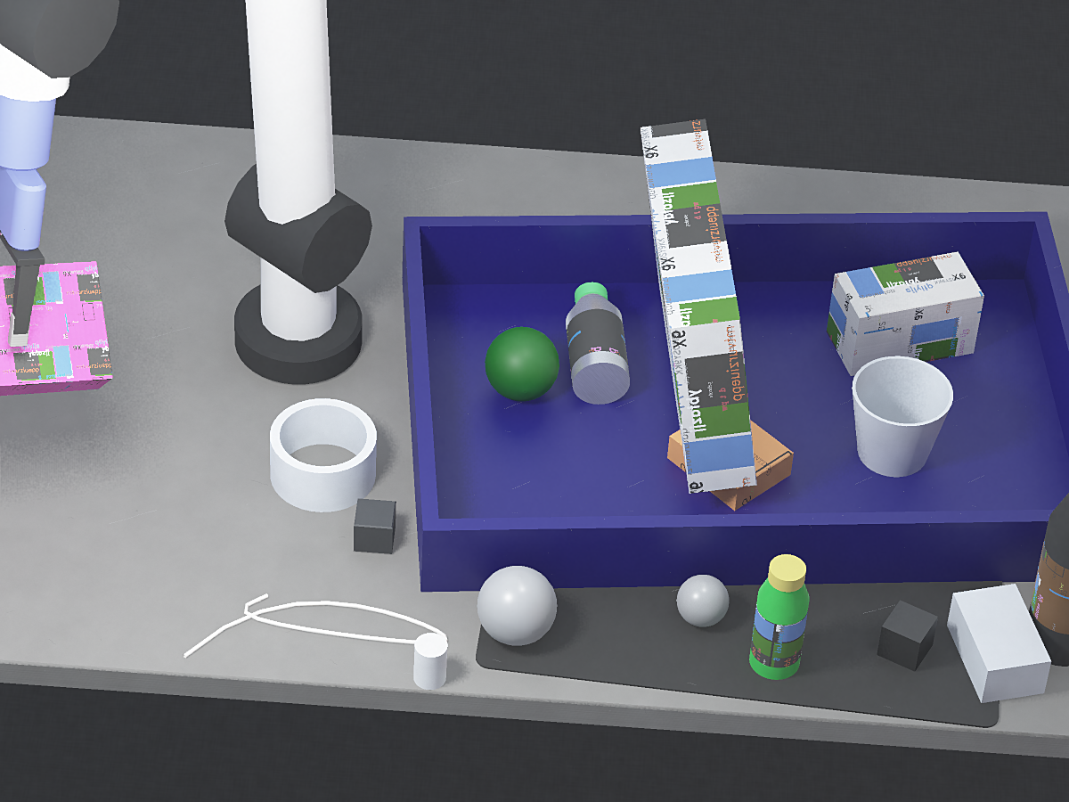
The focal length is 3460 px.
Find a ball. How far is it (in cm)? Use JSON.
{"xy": [703, 601], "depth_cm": 289.9}
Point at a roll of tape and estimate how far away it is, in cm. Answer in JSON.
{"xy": [322, 479], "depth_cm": 298.1}
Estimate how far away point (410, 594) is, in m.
2.943
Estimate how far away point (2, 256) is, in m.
3.227
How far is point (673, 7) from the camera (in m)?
4.615
